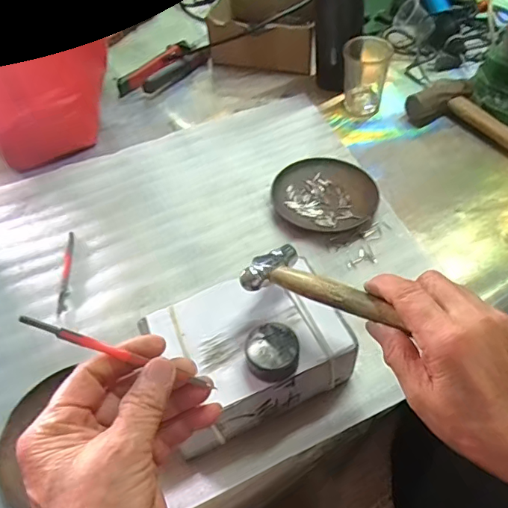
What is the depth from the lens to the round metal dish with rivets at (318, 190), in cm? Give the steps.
Opposite edges: (270, 195), (380, 195)
Physical span parallel to the image plane ≈ 12.2 cm
Span in the image = 380 - 270 = 110 px
Focal length ≈ 490 px
Depth = focal length × physical span / span in the image = 490 × 12.2 / 110 = 54.3 cm
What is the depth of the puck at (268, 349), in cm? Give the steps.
Opposite edges: (271, 321), (271, 383)
Physical span parallel to the image plane ≈ 4.4 cm
Span in the image = 383 - 321 = 62 px
Depth = focal length × physical span / span in the image = 490 × 4.4 / 62 = 34.8 cm
